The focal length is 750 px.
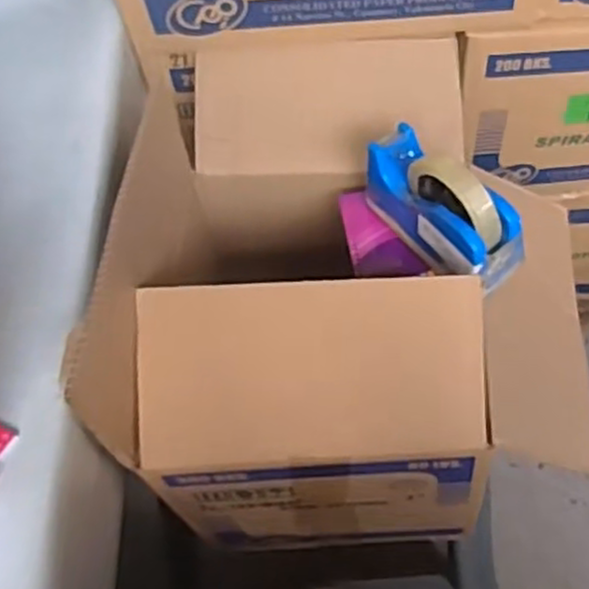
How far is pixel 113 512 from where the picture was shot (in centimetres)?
60.7

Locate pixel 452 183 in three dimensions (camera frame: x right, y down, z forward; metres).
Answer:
(0.133, -0.093, 0.602)

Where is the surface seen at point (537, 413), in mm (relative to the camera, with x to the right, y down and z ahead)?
(237, 114, 708)

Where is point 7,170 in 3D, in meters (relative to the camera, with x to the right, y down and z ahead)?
(-0.219, -0.102, 0.641)

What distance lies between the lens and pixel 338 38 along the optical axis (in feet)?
2.514

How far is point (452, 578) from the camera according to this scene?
995 mm

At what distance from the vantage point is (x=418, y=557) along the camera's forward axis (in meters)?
1.032

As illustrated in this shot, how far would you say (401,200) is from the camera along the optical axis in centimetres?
67.6

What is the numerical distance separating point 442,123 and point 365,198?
0.387 ft

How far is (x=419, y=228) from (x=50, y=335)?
1.001 feet

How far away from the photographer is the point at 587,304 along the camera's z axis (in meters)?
1.301

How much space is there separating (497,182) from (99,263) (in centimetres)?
40.8

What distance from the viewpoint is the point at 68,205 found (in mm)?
626

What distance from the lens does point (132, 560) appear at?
1.016m

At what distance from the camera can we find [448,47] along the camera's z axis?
74.2 cm
